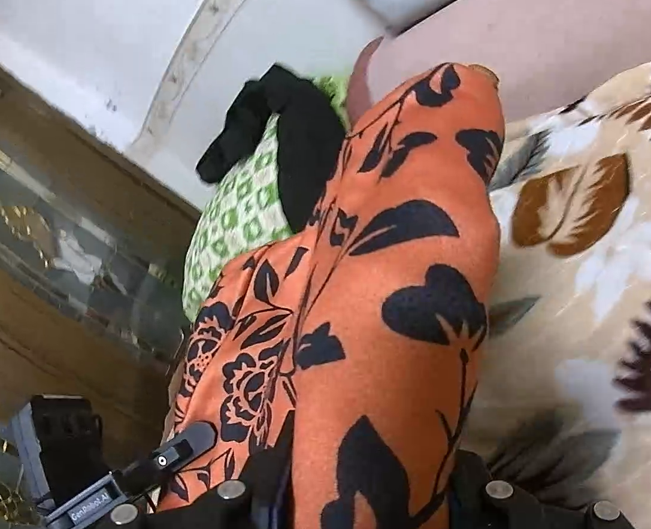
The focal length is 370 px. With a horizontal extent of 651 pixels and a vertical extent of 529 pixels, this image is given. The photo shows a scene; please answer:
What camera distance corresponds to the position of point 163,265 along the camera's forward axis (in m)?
1.23

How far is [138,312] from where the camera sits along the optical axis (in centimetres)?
114.0

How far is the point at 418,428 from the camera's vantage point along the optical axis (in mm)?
72

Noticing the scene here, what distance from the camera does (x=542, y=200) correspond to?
318 mm

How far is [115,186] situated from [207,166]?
2.226 ft

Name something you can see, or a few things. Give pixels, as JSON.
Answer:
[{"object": "wooden glass-front cabinet", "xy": [24, 234]}]

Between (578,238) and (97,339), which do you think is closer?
(578,238)

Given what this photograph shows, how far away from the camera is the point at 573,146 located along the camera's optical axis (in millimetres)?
318

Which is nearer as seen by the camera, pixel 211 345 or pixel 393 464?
pixel 393 464

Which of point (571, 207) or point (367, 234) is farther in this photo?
point (571, 207)

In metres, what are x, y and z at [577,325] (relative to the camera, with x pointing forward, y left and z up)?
(0.232, -0.193, -0.040)

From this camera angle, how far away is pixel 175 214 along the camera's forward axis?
126.9 centimetres

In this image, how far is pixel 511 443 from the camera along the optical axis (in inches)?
8.52

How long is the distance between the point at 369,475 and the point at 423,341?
1.25 inches

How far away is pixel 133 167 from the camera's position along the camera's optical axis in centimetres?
119.6

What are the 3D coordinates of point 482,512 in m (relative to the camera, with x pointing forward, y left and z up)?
(0.065, -0.036, -0.056)

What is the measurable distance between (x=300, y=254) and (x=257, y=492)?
15.4 cm

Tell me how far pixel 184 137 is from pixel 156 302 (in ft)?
1.89
